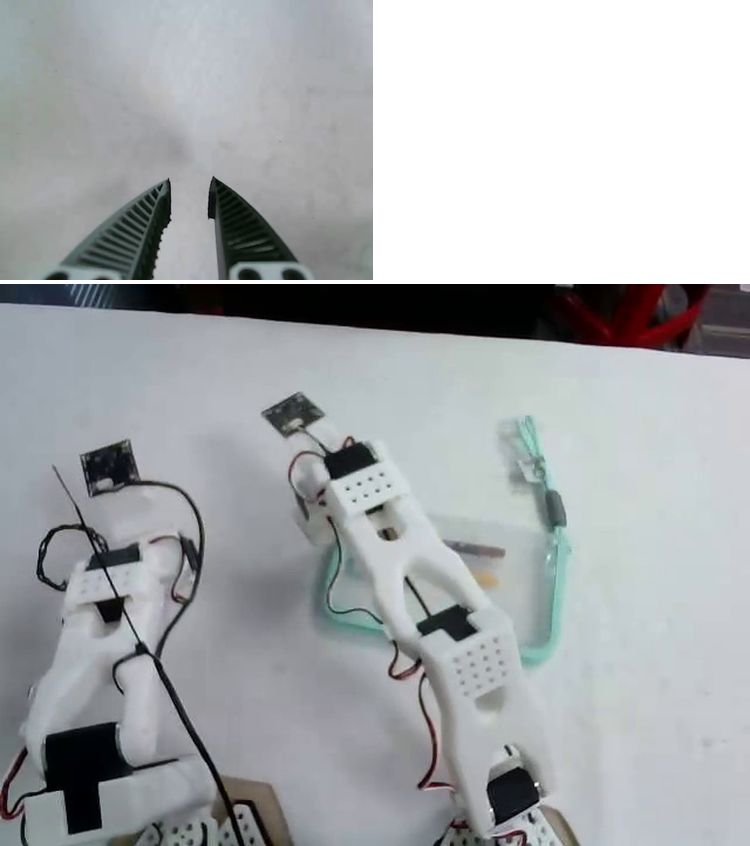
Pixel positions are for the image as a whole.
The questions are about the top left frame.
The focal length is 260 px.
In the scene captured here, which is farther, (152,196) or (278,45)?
(278,45)

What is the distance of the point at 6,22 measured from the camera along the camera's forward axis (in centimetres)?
16.0

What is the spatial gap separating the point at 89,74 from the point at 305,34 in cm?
13.5

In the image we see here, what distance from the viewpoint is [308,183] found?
6.28 inches

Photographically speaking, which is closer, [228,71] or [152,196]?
[152,196]

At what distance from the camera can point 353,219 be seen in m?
0.159

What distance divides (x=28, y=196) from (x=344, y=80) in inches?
7.99

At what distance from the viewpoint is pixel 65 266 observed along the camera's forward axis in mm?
79

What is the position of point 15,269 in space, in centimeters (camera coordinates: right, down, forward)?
(-10.2, 7.5, 15.5)

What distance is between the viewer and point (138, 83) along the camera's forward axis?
0.160m

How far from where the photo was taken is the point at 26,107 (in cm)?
15.9

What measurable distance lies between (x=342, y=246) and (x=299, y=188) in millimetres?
43

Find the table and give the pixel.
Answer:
(262,87)

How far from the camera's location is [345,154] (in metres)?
0.161

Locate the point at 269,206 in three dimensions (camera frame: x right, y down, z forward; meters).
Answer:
(0.049, 0.039, 0.159)

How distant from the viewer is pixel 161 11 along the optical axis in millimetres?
162

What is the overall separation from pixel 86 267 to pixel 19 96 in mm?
125
